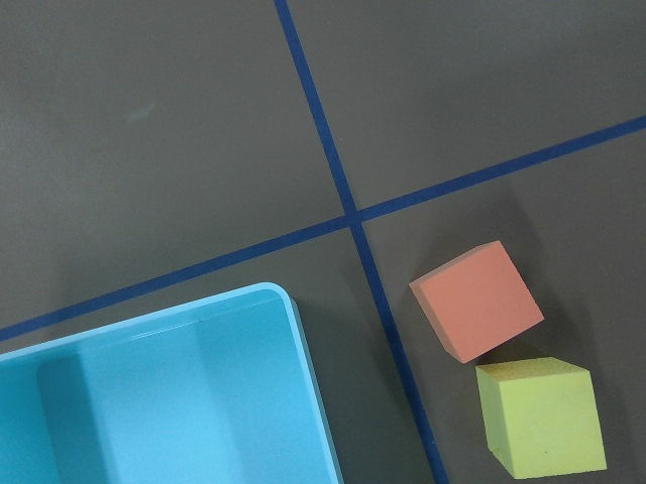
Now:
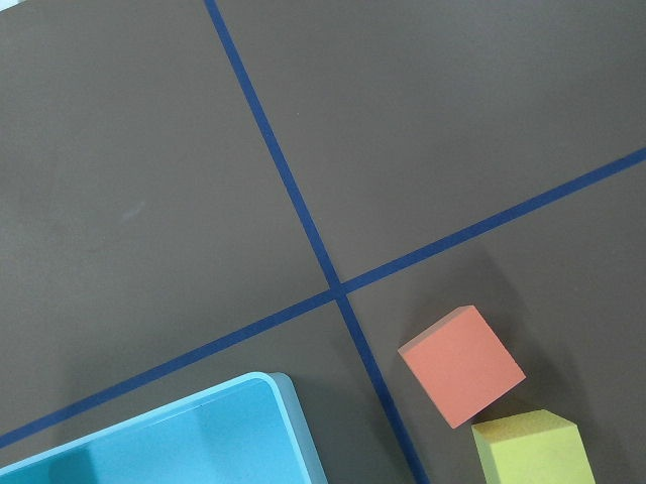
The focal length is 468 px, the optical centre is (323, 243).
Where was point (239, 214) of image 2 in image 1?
[256, 126]
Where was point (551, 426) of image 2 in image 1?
[562, 370]
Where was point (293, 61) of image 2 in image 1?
out of view
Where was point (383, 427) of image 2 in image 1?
[385, 359]
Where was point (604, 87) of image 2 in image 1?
out of view
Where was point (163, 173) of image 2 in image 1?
[176, 74]
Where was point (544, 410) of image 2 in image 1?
[552, 358]
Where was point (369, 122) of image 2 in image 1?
[405, 41]
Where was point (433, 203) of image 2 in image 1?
[464, 135]
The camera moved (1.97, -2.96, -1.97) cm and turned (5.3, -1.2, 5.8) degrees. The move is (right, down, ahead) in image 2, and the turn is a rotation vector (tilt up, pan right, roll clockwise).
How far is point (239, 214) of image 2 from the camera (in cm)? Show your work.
Match in image 1: (256, 126)
Lens distortion: small
Corrected for the turn = (256, 126) rotated by (-5.3, 1.2, -5.8) degrees = (258, 178)
Shift in y = 178 - 214 = -36 px
Pixels from centre = 178 - 243 = -65 px
Depth = (focal length * move down - pixels from centre * move ahead) / shift = (468 * (-2.96) - (-65) * (-1.97)) / (-36) = (-1385.28 - 128.05) / (-36) = -1513.33 / (-36) = 42.0 cm
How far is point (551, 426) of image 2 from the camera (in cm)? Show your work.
Match in image 1: (562, 370)
Lens distortion: small
Corrected for the turn = (562, 370) rotated by (-5.3, 1.2, -5.8) degrees = (596, 393)
Shift in x = 596 - 551 = 45 px
Pixels from centre = 596 - 323 = 273 px
Depth = (focal length * move right - pixels from centre * move ahead) / shift = (468 * 1.97 - 273 * (-1.97)) / 45 = (921.96 - (-537.81)) / 45 = 1459.77 / 45 = 32.4 cm
